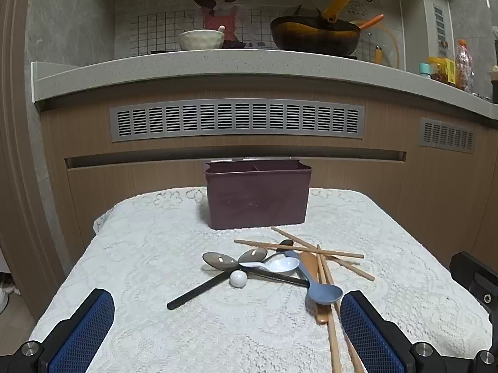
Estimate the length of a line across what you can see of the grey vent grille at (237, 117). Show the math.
True size ≈ 7.9 cm
Edges: (237, 98), (237, 134)
Apparent size = 134 - 98 = 36 px
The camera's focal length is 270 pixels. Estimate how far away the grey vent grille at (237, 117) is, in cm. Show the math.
Depth = focal length * true size / apparent size = 270 * 7.9 / 36 = 59.2 cm
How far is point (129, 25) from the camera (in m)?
0.907
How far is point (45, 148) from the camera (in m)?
0.558
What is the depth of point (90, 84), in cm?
48.6
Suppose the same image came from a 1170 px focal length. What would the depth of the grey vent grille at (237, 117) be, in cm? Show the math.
Depth = focal length * true size / apparent size = 1170 * 7.9 / 36 = 256.8 cm
